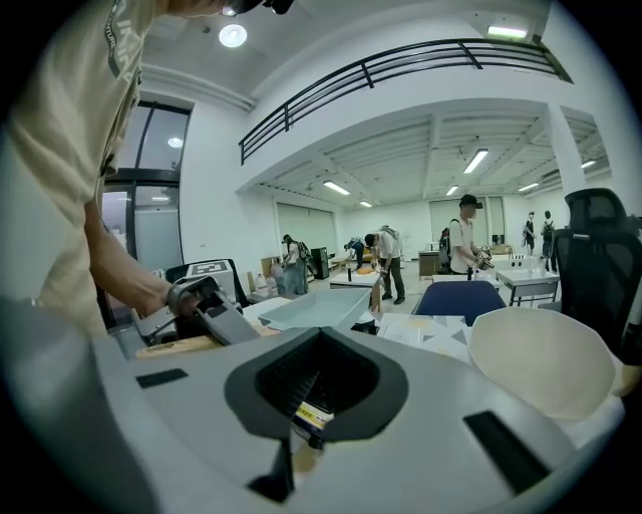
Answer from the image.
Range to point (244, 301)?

0.99 meters.

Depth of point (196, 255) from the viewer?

2.39 meters.

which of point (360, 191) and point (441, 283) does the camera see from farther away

Point (360, 191).

